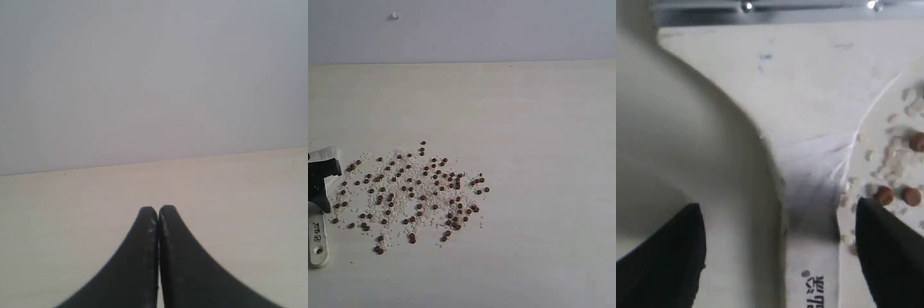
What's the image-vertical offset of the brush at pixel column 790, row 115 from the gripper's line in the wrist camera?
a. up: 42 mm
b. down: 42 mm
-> a
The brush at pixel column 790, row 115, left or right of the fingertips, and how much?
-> Right: 3 mm
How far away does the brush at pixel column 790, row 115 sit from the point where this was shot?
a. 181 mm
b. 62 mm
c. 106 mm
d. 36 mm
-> c
